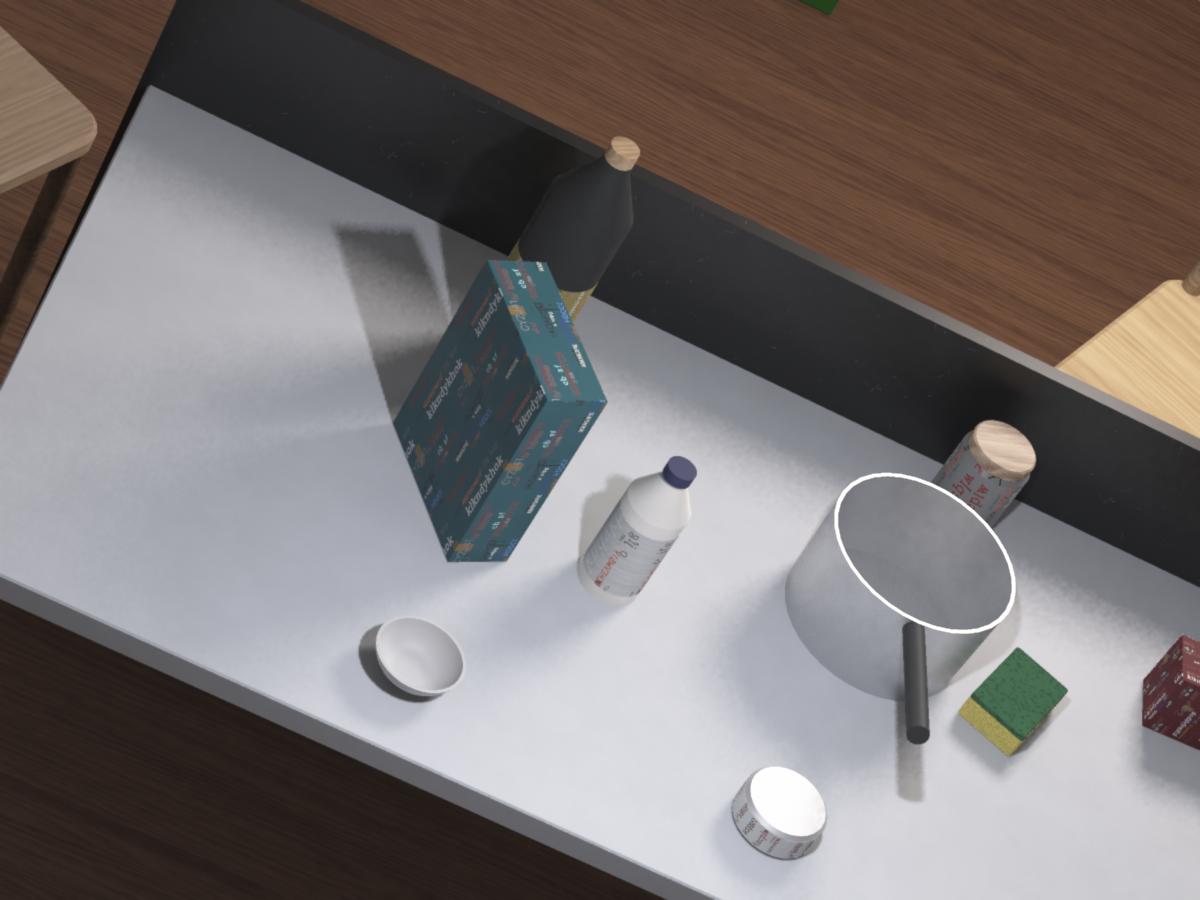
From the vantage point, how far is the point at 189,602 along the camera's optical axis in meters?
3.039

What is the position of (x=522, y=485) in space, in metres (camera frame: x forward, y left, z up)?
(3.151, 0.072, -0.033)

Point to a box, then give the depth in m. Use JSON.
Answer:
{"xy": [498, 411], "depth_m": 3.131}

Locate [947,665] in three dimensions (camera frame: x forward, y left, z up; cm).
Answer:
(332.3, -34.0, -21.1)

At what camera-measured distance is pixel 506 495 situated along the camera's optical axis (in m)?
3.155

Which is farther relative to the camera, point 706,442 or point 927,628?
point 706,442

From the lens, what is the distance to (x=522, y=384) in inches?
121.86

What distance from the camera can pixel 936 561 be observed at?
11.327 ft

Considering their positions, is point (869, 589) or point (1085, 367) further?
point (1085, 367)

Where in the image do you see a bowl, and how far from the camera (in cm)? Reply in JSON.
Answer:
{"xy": [419, 656], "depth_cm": 310.9}

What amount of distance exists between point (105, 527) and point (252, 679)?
0.197 metres

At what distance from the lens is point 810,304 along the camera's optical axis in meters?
3.517

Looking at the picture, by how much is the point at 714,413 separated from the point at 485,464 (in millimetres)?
435

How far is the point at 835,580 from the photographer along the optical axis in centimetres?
329.4

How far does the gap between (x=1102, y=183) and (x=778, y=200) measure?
0.666m

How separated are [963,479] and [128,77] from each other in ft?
5.075

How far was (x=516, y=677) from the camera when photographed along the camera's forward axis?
314.9 centimetres

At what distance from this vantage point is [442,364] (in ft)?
10.569

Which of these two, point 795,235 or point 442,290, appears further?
point 795,235
